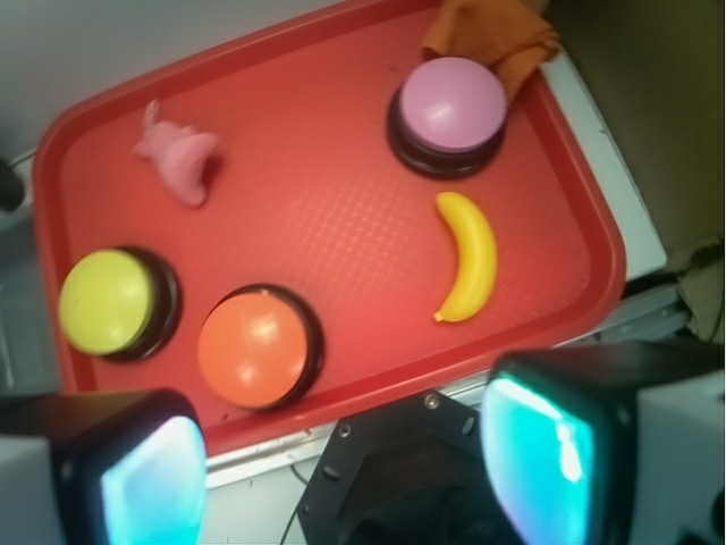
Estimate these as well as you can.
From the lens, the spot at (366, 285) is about 271 millimeters away.
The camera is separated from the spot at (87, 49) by 269 millimeters.
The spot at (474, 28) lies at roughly 249 millimeters from the camera.
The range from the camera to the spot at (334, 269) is 275 millimeters.
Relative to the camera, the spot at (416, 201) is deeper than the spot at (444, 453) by 59 millimeters.
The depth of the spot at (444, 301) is 266 millimeters.
